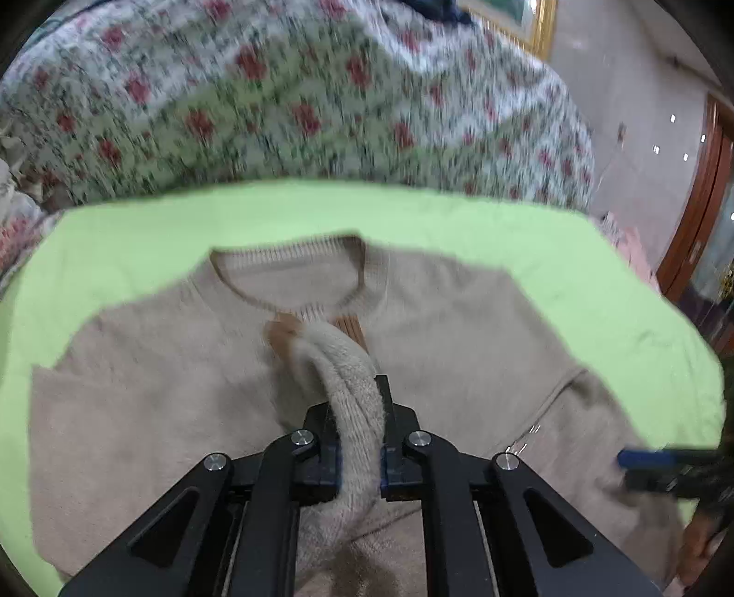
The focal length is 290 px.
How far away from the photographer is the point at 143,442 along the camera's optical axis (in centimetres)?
11.3

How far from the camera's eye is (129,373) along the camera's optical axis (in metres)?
0.140

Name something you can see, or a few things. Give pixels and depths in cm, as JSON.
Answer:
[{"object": "neckline", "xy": [291, 271], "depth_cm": 25.1}, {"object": "sweater", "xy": [180, 368], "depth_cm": 15.7}, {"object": "flowered quilt", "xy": [297, 99], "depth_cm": 30.1}]

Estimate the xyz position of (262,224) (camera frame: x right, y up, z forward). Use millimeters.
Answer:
(-114, 83, 294)

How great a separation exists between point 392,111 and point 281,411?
0.400 metres

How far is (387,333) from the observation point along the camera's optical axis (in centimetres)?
23.0

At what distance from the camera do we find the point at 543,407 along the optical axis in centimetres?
20.0

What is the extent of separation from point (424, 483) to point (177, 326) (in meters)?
0.198

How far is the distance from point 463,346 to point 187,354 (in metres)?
0.219

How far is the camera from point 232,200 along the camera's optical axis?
31.1 cm

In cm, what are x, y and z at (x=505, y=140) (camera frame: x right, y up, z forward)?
(28.2, 32.4, 47.3)

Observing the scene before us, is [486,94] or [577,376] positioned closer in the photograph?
[577,376]

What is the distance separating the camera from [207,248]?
253mm

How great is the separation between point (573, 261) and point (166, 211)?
0.629 metres

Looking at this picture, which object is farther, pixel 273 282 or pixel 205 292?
pixel 273 282

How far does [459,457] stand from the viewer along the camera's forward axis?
0.208 feet

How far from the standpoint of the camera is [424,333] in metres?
0.241

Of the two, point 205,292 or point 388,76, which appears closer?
point 205,292
